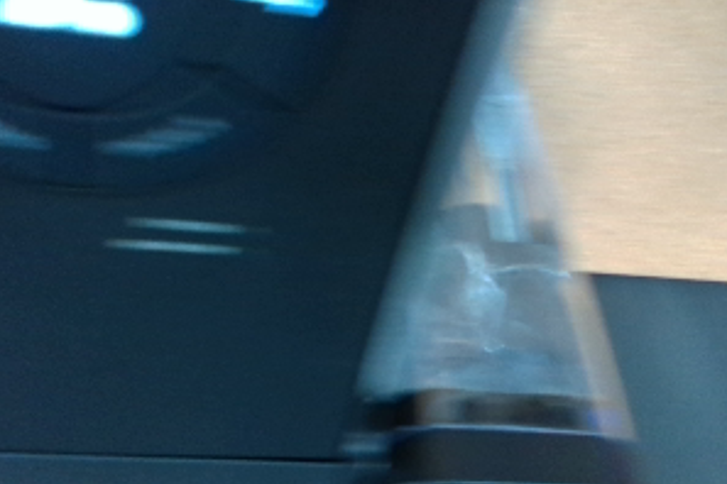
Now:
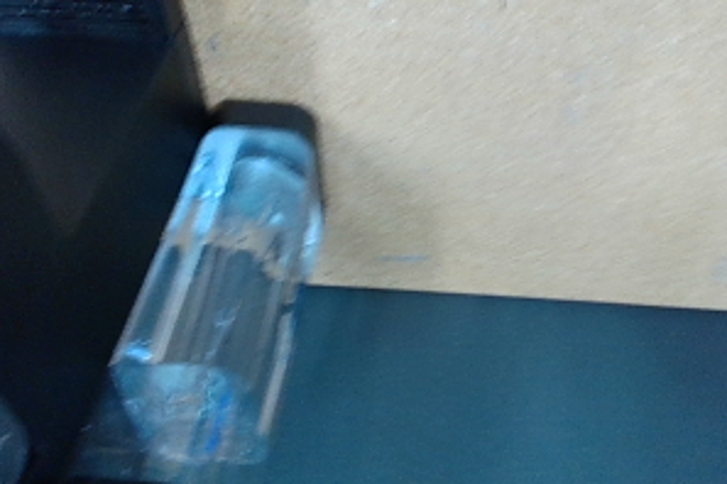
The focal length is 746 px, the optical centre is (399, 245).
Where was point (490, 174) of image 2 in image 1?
[666, 101]
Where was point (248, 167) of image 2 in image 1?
hidden
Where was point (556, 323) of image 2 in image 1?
[682, 304]
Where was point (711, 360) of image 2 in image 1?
out of view
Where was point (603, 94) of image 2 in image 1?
out of view
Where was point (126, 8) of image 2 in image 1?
out of view
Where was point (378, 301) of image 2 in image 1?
hidden
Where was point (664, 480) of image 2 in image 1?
out of view
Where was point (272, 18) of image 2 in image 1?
out of view
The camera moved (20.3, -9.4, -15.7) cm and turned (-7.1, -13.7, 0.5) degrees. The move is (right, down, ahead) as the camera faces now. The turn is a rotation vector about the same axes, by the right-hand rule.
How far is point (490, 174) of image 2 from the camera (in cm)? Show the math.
Same point in image 1: (666, 101)
Lens distortion: small
Without the rotation = (666, 101) rotated by (7.1, 13.7, -0.5) degrees = (904, -28)
Parallax in x = 904 - 490 = 414 px
Pixels from centre = 904 - 399 = 505 px
Depth = (focal length * move right - pixels from centre * move ahead) / parallax = (746 * 20.3 - 505 * (-15.7)) / 414 = (15143.8 - (-7928.5)) / 414 = 23072.3 / 414 = 55.7 cm
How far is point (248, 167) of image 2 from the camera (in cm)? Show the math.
Same point in image 1: hidden, so can't triangulate
Depth by eye ≈ 50.6 cm
